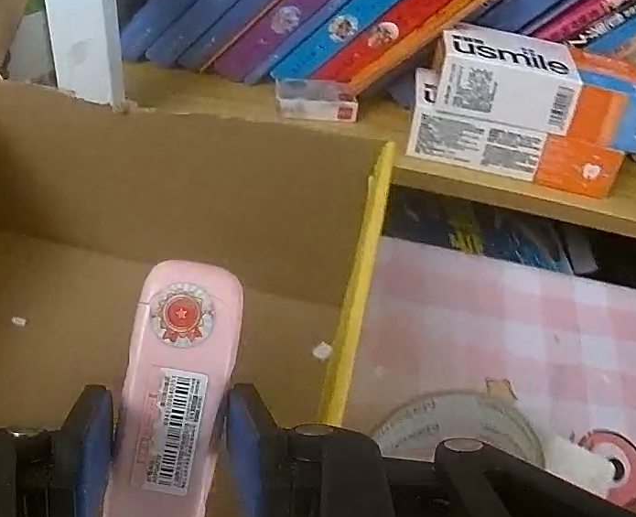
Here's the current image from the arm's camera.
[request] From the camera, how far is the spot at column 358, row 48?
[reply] Maybe 0.457 m.
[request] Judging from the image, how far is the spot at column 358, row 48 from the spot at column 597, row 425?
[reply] It comes to 0.288 m.
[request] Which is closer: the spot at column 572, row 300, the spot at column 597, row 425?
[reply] The spot at column 597, row 425, it seems.
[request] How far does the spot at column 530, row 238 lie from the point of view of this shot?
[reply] About 0.560 m from the camera.
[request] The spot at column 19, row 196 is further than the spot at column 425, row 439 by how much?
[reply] About 0.073 m further away.
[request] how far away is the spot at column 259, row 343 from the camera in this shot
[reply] Depth: 0.375 m.
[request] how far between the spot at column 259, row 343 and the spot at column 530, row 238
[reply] Roughly 0.289 m in a straight line.
